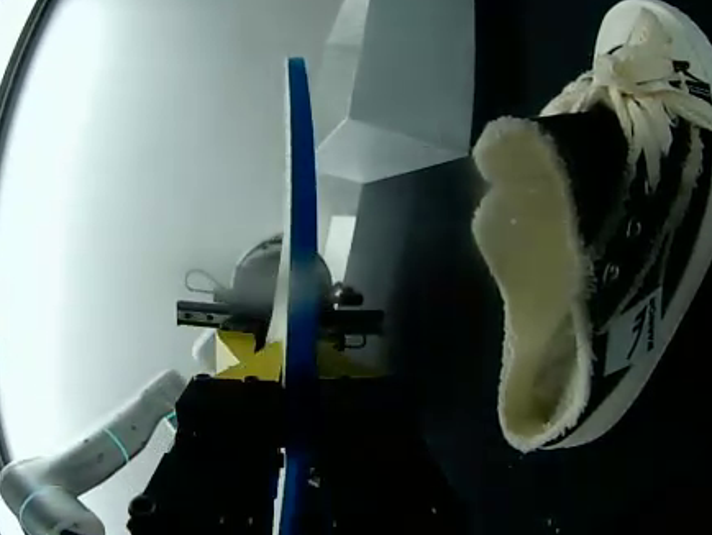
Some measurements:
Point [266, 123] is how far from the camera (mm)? Roughly 1433 mm.
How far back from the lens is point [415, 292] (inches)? Roughly 16.8 in.
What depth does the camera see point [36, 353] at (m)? Roughly 1.291 m.
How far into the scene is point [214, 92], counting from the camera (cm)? Roughly 134.3 cm.
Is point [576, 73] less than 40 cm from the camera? Yes.
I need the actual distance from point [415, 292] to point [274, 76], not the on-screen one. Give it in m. Roughly 1.404 m.
